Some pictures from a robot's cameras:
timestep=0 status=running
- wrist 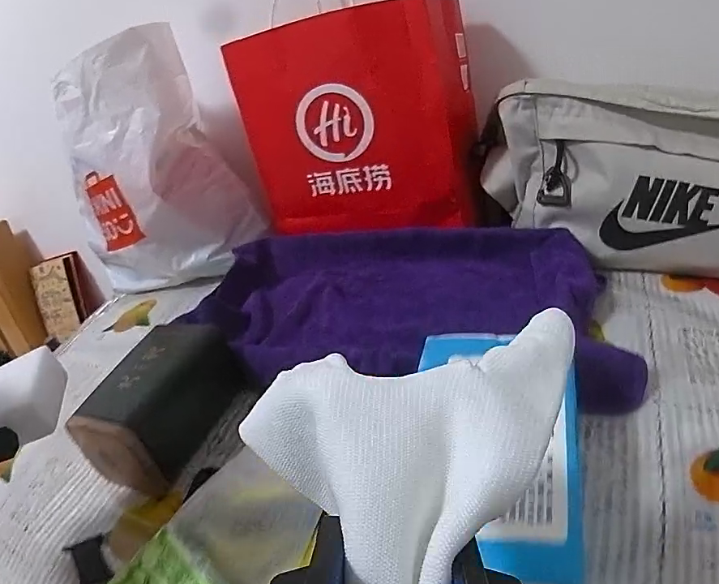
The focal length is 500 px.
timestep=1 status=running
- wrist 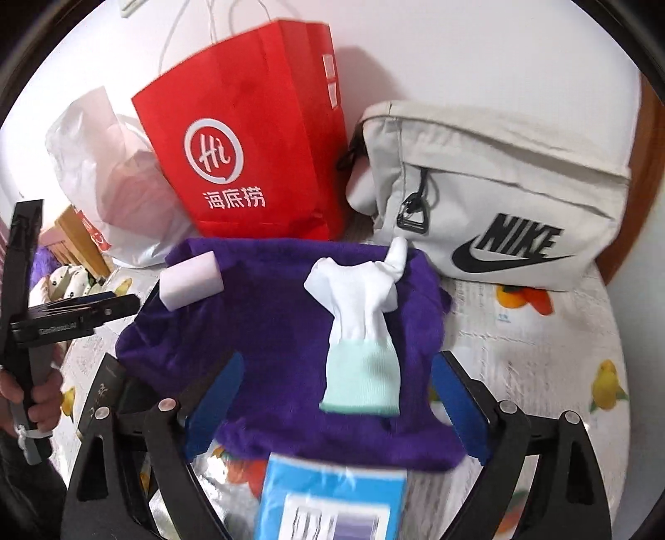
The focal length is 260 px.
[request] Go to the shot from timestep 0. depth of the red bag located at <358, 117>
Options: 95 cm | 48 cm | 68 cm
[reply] 48 cm
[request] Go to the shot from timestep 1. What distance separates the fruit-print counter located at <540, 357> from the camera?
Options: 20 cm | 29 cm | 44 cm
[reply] 20 cm
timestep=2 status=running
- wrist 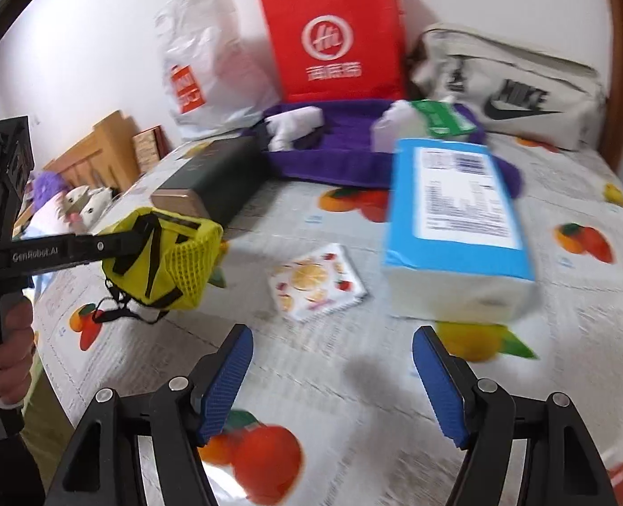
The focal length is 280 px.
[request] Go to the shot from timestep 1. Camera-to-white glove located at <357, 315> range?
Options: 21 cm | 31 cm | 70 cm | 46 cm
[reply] 21 cm
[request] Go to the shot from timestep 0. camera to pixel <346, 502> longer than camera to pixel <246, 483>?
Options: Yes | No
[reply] No
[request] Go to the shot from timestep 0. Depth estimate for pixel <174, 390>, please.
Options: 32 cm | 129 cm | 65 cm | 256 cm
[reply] 32 cm
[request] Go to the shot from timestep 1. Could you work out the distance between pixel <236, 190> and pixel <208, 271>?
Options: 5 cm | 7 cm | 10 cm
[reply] 10 cm
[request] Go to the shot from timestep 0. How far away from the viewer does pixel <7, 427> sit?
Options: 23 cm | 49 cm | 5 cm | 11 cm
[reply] 23 cm
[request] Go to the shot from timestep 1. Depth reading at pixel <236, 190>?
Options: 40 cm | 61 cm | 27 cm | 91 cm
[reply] 27 cm
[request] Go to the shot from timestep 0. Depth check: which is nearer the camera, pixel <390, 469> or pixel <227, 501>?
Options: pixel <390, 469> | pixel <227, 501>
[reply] pixel <390, 469>
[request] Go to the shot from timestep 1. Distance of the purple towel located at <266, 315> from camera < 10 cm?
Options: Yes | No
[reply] No
